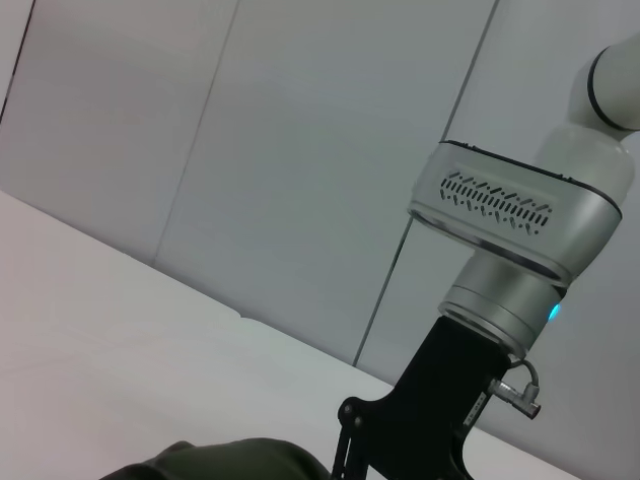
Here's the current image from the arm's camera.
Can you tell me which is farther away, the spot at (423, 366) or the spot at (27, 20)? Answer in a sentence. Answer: The spot at (27, 20) lies farther out.
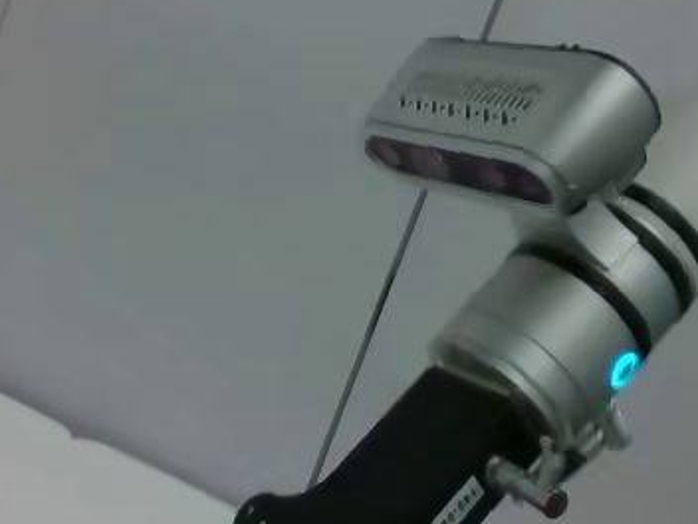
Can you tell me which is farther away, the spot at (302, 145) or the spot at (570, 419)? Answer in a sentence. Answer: The spot at (302, 145) lies farther out.
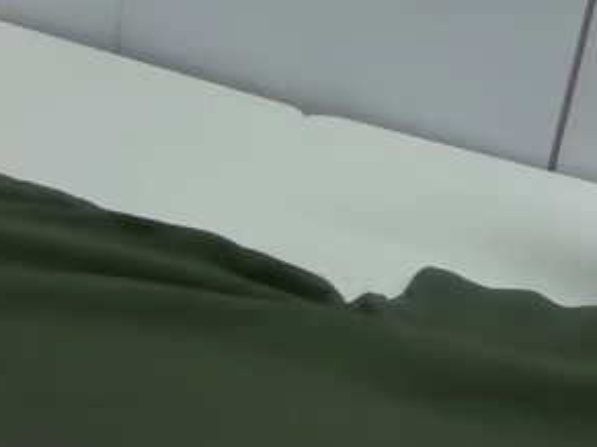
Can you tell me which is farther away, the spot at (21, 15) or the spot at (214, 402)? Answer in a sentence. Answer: The spot at (21, 15) lies farther out.
